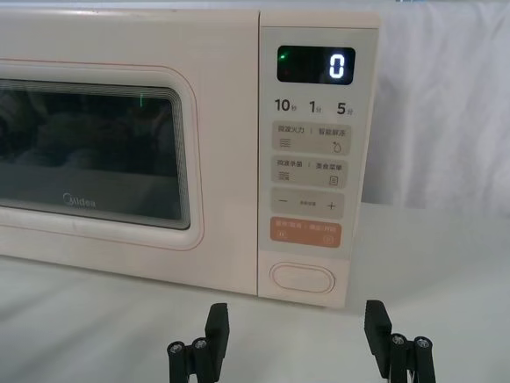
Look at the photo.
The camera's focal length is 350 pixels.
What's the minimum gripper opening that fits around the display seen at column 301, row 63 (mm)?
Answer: 23 mm wide.
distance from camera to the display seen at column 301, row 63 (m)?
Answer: Estimated at 0.237 m.
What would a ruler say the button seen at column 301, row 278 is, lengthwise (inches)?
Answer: Approximately 2.2 in.
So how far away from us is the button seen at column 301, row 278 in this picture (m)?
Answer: That's 0.305 m.
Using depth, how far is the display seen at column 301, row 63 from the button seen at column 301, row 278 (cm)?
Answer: My estimate is 17.6 cm.
